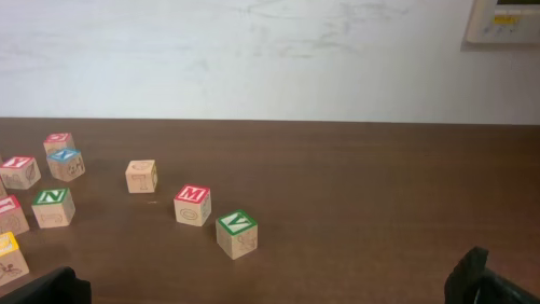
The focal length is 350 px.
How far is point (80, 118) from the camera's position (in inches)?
24.14

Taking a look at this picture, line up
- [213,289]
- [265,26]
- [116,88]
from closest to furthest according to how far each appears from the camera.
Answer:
1. [213,289]
2. [265,26]
3. [116,88]

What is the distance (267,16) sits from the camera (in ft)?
1.790

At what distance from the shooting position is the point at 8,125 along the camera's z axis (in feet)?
1.891

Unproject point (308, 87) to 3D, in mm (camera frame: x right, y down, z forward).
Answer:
(65, -108, 600)

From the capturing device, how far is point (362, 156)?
519 mm

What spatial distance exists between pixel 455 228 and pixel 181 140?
0.390m

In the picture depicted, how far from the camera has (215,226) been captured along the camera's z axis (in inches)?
14.53

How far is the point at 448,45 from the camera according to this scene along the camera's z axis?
1.882ft

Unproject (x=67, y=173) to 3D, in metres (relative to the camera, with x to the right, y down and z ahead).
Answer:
(-0.260, 0.027, 0.432)

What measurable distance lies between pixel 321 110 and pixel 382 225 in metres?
0.283

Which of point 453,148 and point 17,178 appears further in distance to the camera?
point 453,148

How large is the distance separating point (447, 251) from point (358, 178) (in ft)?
0.474

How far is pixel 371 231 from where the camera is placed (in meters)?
0.373

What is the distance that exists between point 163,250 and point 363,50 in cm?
43.5

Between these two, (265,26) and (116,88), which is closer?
(265,26)

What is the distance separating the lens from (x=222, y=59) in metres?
0.574

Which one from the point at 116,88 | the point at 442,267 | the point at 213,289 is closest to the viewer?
the point at 213,289

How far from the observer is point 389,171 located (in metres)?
0.484

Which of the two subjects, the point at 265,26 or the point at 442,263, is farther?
the point at 265,26

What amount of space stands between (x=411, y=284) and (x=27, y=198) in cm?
42.9

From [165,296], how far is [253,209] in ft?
0.469

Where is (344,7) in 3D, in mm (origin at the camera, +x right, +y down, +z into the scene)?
(112, -220, 543)
